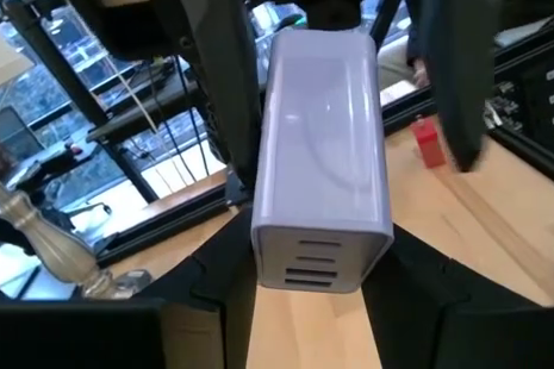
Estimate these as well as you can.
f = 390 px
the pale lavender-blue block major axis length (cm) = 7
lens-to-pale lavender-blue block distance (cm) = 8
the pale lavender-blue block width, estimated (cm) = 3
